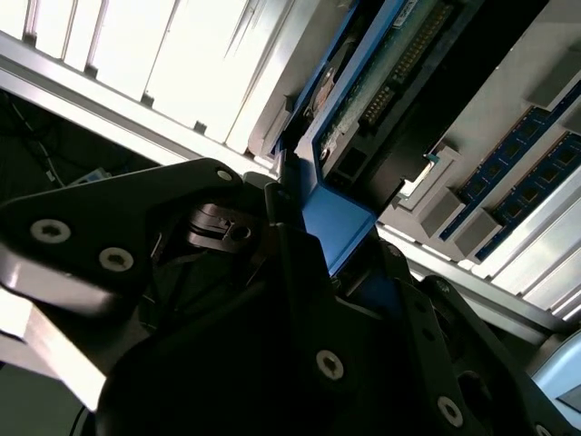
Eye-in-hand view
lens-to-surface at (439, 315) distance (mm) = 112
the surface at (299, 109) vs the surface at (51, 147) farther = surface at (51, 147)
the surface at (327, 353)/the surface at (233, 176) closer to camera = surface at (327, 353)
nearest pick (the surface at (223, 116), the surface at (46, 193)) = surface at (46, 193)
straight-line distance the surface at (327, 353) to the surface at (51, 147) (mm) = 1314
